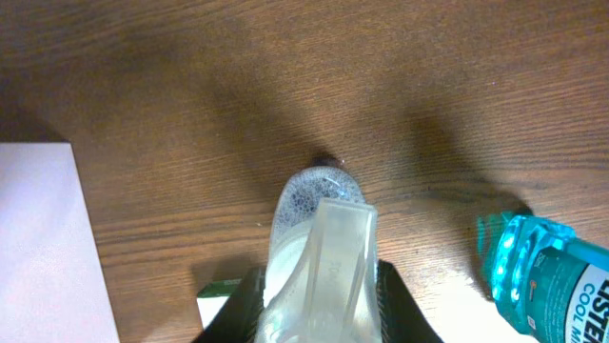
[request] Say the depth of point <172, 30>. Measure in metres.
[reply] 0.233 m
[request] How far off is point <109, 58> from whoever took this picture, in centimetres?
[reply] 23.9 cm
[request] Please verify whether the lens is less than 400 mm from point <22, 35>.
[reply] yes
